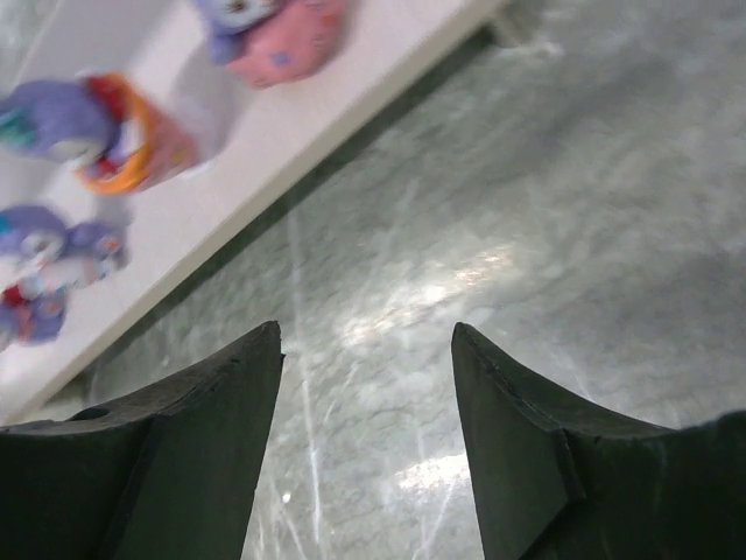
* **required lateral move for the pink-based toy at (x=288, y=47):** left
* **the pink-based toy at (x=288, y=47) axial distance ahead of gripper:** 3.3 in
